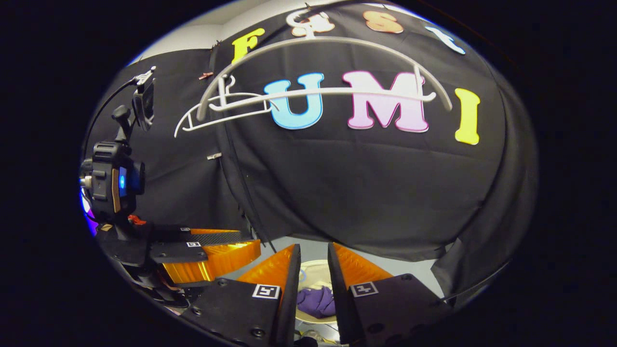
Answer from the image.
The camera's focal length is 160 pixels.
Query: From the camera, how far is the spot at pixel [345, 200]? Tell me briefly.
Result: 822 mm or so.
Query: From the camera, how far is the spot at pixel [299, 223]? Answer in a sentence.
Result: It's 1177 mm away.
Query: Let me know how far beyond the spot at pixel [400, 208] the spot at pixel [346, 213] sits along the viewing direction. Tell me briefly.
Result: Close to 170 mm.
